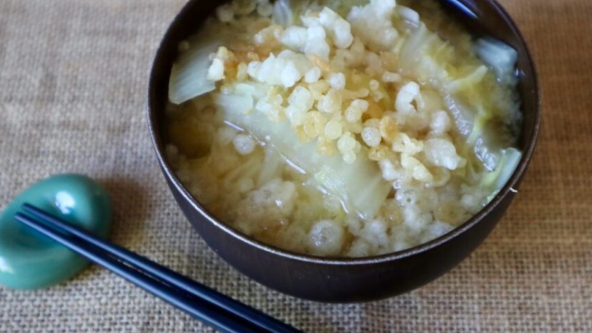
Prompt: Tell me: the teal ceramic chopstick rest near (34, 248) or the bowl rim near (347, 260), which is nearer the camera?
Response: the bowl rim

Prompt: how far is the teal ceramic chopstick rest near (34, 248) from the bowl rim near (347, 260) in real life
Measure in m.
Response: 0.113 m

